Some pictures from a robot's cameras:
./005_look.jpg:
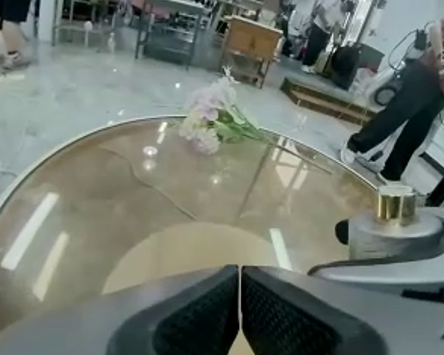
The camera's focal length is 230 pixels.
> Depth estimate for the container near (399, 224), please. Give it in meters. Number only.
0.13
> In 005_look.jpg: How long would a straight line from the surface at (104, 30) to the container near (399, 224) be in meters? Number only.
3.24
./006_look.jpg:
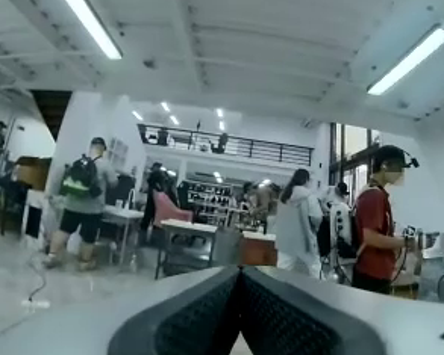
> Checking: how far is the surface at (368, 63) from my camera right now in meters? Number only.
2.14
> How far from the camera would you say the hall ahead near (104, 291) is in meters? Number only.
2.13
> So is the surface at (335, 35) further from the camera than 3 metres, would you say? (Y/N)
N.
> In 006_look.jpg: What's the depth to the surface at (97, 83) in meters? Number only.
3.44
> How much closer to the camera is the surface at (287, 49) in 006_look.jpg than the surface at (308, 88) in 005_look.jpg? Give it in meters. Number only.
0.57
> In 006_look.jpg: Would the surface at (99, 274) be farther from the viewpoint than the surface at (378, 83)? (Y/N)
Y.
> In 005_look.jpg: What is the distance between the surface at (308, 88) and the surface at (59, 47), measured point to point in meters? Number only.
3.20
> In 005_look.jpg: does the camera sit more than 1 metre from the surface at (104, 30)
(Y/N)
Y.
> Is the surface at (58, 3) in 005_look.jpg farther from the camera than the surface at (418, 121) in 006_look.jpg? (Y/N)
N.
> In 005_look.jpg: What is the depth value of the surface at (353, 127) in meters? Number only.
2.57
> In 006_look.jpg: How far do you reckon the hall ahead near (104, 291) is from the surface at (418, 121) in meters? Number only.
5.21
